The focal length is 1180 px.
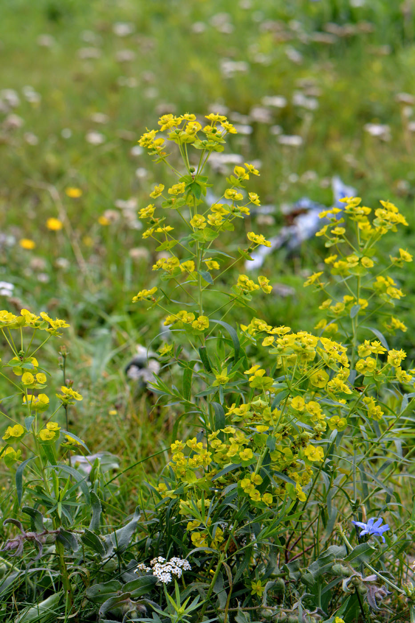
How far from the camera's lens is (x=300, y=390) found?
7.82ft

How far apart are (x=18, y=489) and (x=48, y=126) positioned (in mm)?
7641

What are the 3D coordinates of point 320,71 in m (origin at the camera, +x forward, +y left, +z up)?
(10.10, -0.97, 2.06)

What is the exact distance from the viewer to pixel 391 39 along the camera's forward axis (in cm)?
1063

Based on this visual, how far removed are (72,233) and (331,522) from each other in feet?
14.0

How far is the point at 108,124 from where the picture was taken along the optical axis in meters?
9.51

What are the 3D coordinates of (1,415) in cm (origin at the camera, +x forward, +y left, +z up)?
(459, 80, -41)

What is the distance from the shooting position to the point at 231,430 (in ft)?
7.75

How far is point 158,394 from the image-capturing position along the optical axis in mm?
4391

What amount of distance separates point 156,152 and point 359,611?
114cm

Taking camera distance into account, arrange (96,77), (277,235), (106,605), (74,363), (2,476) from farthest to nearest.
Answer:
(96,77) → (277,235) → (74,363) → (2,476) → (106,605)

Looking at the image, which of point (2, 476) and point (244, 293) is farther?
point (2, 476)

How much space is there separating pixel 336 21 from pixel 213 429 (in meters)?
9.47

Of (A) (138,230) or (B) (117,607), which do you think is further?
(A) (138,230)

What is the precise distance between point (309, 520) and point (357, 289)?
0.59m

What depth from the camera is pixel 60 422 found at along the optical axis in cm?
429

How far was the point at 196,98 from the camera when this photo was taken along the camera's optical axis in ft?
31.6

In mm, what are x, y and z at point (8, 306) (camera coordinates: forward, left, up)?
(5621, 953, 22)

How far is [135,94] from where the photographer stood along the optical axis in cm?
1012

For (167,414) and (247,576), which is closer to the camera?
(247,576)

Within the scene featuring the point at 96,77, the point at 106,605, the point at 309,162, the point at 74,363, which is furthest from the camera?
the point at 96,77

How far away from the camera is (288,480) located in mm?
2365

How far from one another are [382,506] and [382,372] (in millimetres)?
321
